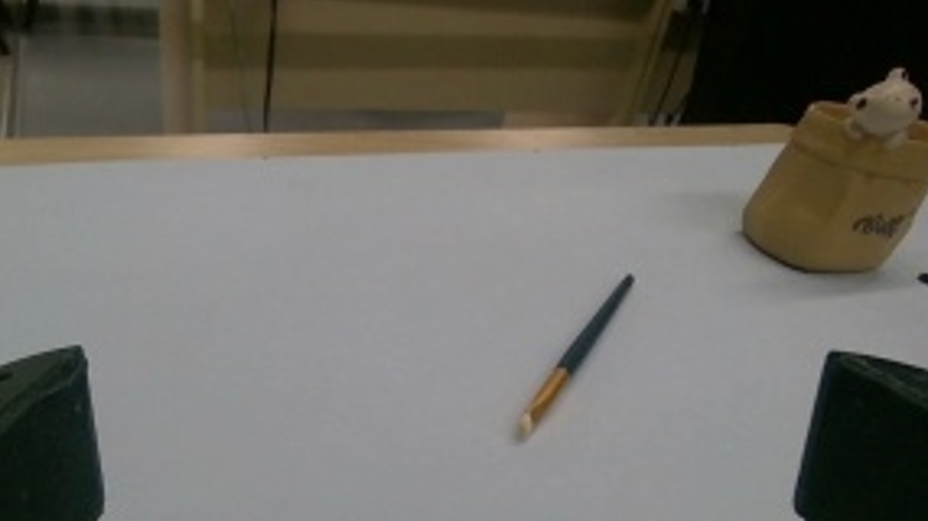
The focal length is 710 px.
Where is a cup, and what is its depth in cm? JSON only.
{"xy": [844, 203], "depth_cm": 37.3}
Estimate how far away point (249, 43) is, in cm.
152.1
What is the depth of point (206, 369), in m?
0.263
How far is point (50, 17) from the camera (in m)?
3.440
